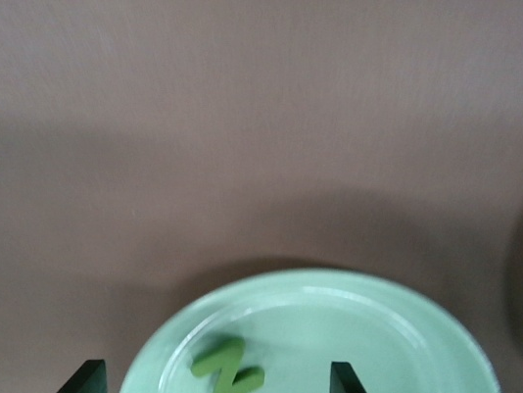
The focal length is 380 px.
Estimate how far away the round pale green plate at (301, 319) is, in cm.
18.1
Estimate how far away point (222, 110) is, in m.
0.176
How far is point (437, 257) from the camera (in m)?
0.193
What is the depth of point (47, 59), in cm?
17.1
